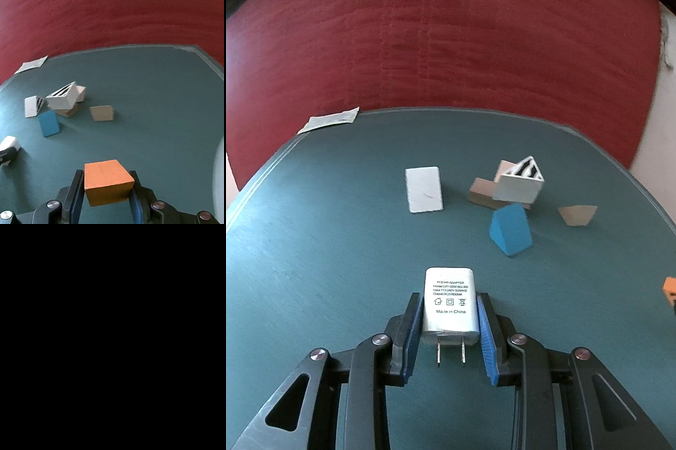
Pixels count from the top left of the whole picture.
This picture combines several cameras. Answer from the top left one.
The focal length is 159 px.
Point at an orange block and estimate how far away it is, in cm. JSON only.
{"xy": [108, 182], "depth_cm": 10.2}
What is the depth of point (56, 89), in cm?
37.7
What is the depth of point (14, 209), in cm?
16.6
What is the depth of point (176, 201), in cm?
14.3
